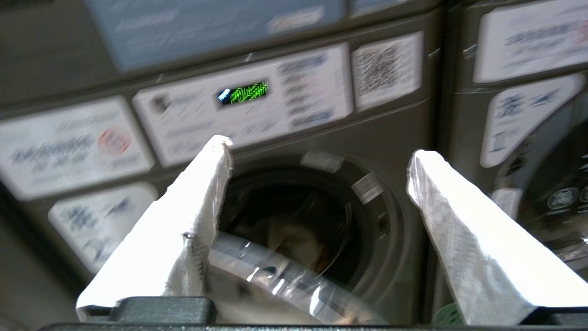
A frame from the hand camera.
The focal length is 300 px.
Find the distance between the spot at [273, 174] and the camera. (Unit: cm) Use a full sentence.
The spot at [273, 174] is at a depth of 48.8 centimeters.
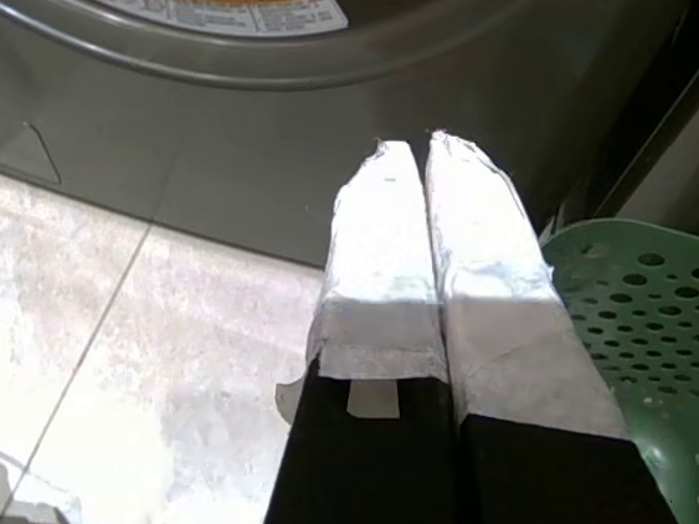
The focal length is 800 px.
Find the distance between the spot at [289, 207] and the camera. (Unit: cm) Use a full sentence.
The spot at [289, 207] is at a depth of 72.3 centimeters.
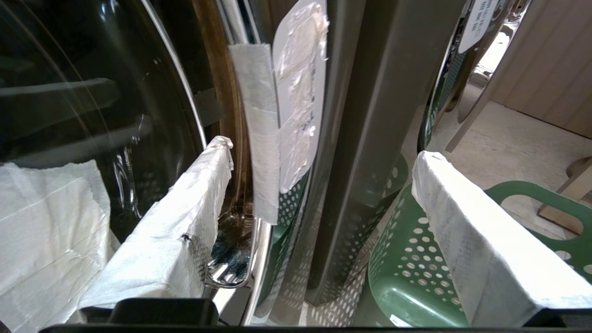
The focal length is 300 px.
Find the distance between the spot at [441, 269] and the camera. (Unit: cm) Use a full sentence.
The spot at [441, 269] is at a depth of 56.2 centimeters.
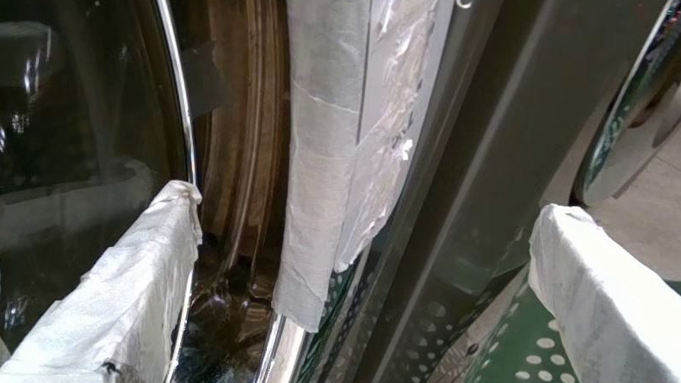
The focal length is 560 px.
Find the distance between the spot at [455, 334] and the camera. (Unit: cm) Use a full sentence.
The spot at [455, 334] is at a depth of 45.1 centimeters.
